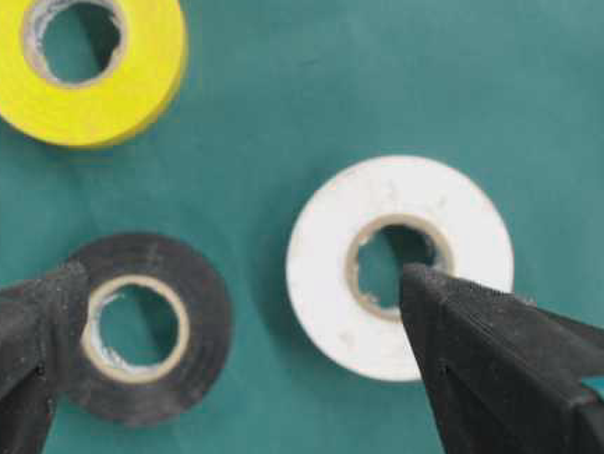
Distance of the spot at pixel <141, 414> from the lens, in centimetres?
Somewhere near 30.0cm.
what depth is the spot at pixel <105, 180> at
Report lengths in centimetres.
The camera is 31.8cm from the spot at pixel <105, 180>.
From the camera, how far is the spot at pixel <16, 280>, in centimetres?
I'd estimate 31.7cm.
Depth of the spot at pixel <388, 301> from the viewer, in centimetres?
Its depth is about 32.1cm.
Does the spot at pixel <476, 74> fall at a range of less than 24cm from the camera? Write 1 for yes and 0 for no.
0
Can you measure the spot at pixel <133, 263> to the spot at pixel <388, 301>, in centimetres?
Looks like 9.2cm.
